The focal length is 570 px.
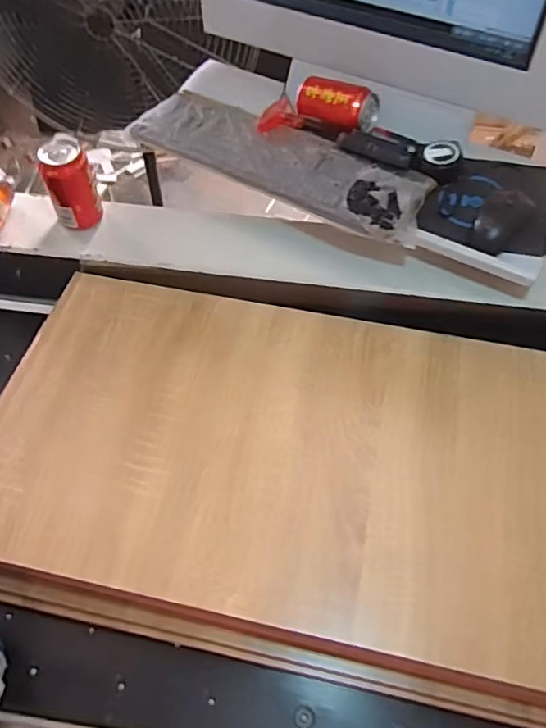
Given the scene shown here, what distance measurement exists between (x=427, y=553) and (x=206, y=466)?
0.26 metres

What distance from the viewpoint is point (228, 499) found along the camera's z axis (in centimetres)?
62.9

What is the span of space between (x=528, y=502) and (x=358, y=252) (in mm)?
397

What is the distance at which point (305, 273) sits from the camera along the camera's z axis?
0.82m

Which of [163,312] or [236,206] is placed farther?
[236,206]

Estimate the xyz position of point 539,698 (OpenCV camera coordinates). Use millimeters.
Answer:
(248, 312, 534)

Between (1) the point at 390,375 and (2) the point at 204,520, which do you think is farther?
(1) the point at 390,375

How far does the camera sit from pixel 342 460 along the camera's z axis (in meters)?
0.65

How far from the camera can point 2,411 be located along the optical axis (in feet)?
2.27

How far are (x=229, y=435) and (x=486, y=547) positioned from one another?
0.30 metres

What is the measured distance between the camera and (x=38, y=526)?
61.6 centimetres

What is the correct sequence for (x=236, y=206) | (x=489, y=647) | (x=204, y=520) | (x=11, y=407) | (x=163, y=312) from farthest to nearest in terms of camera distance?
(x=236, y=206)
(x=163, y=312)
(x=11, y=407)
(x=204, y=520)
(x=489, y=647)

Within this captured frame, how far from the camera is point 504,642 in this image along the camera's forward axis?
0.55 metres

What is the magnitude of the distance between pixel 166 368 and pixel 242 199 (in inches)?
75.02

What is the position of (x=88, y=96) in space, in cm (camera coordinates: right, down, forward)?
(-46.4, -67.2, 143.8)

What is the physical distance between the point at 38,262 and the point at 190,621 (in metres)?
0.64

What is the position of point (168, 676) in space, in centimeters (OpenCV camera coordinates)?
(-11.3, 33.8, 62.0)

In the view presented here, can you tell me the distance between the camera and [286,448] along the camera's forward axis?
0.66 metres

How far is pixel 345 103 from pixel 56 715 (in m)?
0.83

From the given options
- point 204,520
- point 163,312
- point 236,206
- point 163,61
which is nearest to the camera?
point 204,520

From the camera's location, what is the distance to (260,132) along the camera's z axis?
2.733 ft

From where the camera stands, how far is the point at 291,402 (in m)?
0.69

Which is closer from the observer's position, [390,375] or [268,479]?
[268,479]
